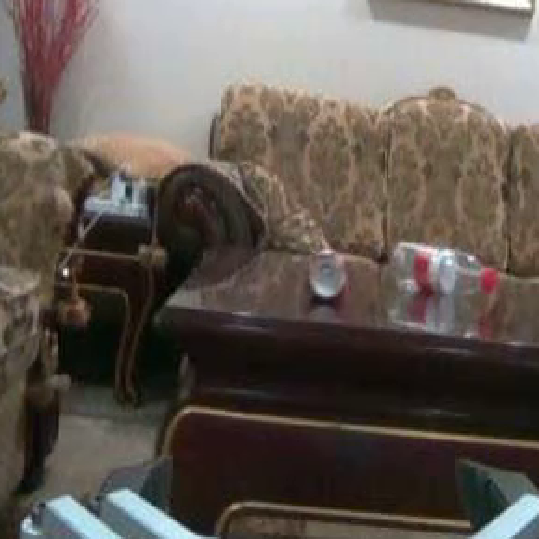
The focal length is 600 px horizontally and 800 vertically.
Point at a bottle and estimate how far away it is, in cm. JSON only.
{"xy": [428, 268], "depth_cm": 115.3}
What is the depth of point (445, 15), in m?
2.89
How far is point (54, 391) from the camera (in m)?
1.46
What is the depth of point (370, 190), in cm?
260.3
